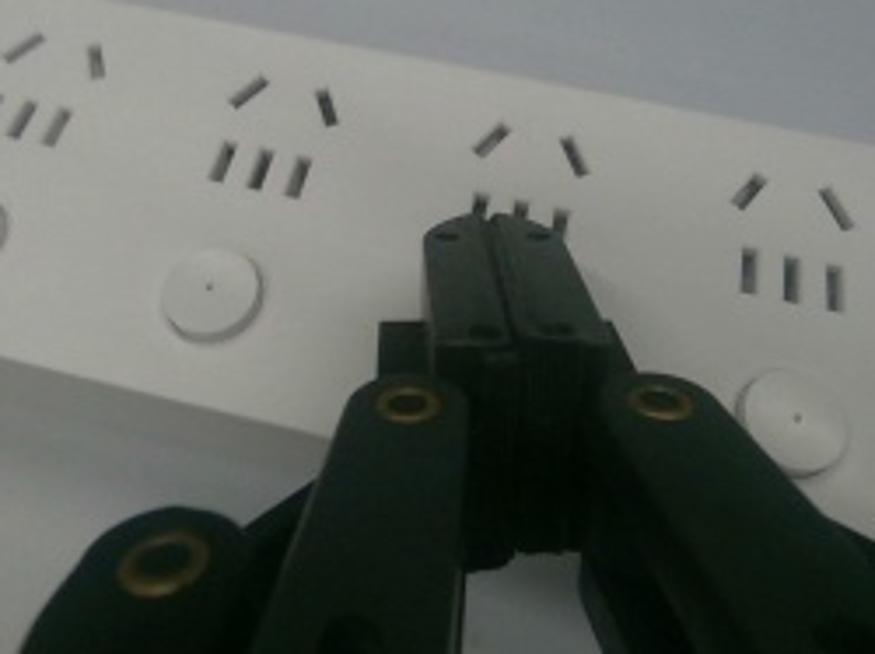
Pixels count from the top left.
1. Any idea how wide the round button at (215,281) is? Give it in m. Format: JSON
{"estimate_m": 0.014}
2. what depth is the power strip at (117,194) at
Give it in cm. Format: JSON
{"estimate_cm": 11.8}
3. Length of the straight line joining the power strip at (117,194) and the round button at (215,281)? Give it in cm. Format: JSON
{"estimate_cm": 2.3}
